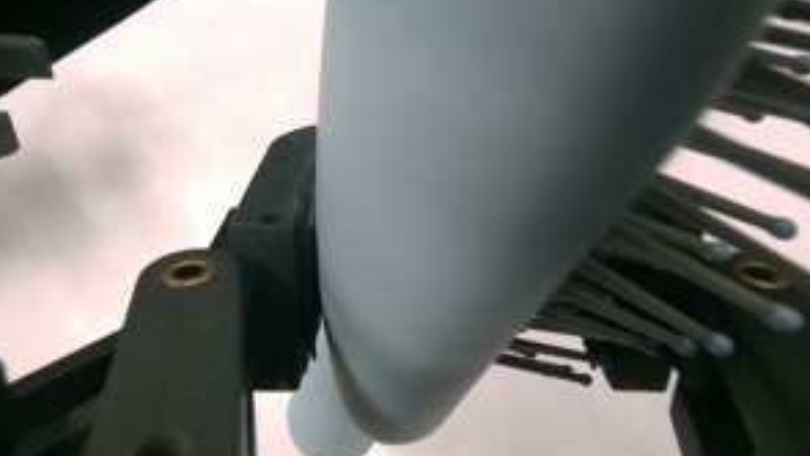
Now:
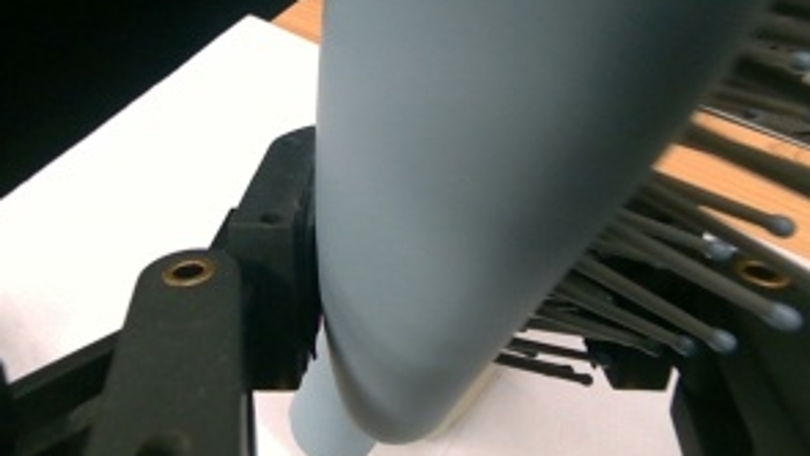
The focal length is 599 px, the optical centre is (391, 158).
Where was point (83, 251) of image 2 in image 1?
[191, 54]
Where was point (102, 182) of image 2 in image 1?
[207, 5]
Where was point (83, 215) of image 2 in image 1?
[190, 30]
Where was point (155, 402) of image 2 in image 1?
on the gripper
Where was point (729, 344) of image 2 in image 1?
on the gripper
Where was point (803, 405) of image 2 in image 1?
on the gripper
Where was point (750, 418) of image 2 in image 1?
on the gripper
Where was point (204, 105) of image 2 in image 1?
out of view
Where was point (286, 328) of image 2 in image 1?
on the gripper
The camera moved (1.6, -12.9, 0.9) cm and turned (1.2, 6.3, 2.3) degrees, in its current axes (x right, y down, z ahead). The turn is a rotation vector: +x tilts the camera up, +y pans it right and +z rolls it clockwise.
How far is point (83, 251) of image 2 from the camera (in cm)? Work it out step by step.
In image 1: (191, 54)
Lens distortion: small
Corrected for the turn = (191, 54) rotated by (-1.2, -6.3, -2.3) degrees = (112, 72)
Parallax in y = 72 − 251 = -179 px
Pixels from centre = 72 − 158 = -86 px
Depth = (focal length × move down − pixels from centre × move ahead) ÷ parallax = (599 × (-12.9) − (-86) × 0.9) ÷ (-179) = (-7727.1 − (-77.4)) ÷ (-179) = -7649.7 ÷ (-179) = 42.7 cm
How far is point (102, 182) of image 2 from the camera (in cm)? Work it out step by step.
In image 1: (207, 5)
Lens distortion: small
Corrected for the turn = (207, 5) rotated by (-1.2, -6.3, -2.3) degrees = (127, 21)
Parallax in y = 21 − 182 = -161 px
Pixels from centre = 21 − 158 = -137 px
Depth = (focal length × move down − pixels from centre × move ahead) ÷ parallax = (599 × (-12.9) − (-137) × 0.9) ÷ (-161) = (-7727.1 − (-123.3)) ÷ (-161) = -7603.8 ÷ (-161) = 47.2 cm
